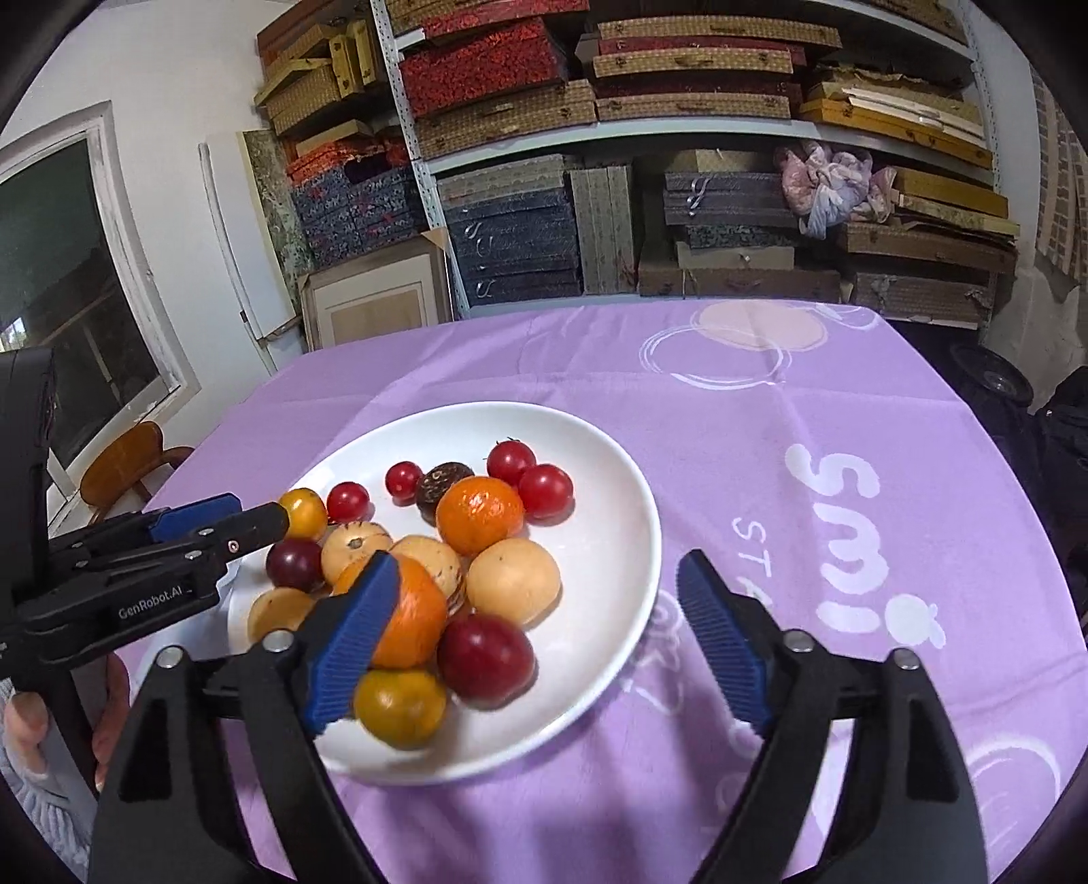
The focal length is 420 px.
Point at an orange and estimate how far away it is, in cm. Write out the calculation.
Position in the image: (481, 511)
Endpoints: (440, 532), (515, 491)
Size in the image = √((515 - 440)² + (532 - 491)²) = 85 px
Physical size ≈ 4.5 cm
Distance from the camera = focal length × physical size / size in the image = 420 × 4.5 / 85 = 22.2 cm
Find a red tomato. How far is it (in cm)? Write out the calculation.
Position in the image: (545, 489)
Endpoints: (537, 465), (554, 516)
Size in the image = √((554 - 537)² + (516 - 465)²) = 54 px
Physical size ≈ 3.0 cm
Distance from the camera = focal length × physical size / size in the image = 420 × 3.0 / 54 = 23.3 cm
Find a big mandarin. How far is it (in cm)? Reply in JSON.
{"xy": [409, 640], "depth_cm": 14.1}
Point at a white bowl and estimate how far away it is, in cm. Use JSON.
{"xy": [606, 547], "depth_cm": 21.1}
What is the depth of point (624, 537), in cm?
20.4
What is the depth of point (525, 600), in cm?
18.1
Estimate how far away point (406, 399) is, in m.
0.416
